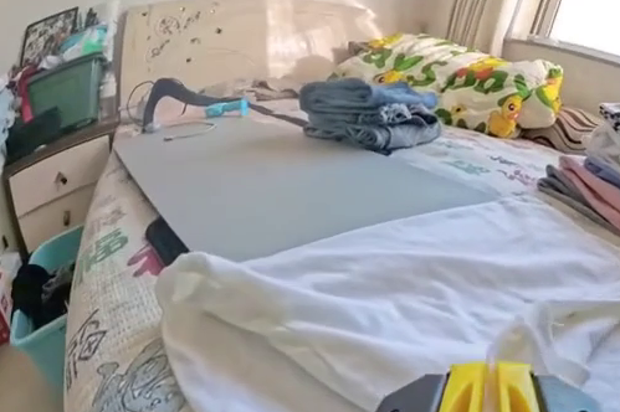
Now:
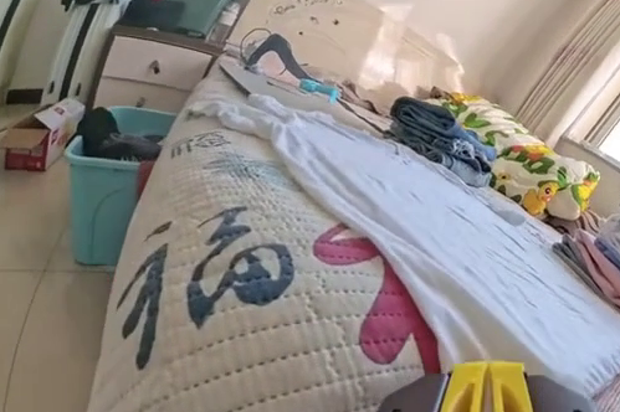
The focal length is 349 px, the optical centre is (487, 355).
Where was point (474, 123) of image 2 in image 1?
[404, 64]
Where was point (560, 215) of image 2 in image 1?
[535, 125]
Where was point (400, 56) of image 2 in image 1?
[302, 29]
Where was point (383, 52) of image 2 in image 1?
[281, 34]
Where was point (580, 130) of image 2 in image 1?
[523, 26]
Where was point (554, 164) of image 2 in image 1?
[508, 75]
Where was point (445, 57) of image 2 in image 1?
[349, 9]
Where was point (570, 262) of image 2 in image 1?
[563, 197]
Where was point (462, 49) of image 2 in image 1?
out of view
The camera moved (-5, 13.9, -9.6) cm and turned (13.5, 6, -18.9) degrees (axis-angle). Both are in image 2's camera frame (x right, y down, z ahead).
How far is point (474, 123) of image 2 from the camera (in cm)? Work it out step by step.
In image 1: (404, 64)
Lens distortion: too large to triangulate
Depth ~ 160.6 cm
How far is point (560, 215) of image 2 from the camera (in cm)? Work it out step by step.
In image 1: (535, 125)
Lens distortion: too large to triangulate
Depth ~ 173.8 cm
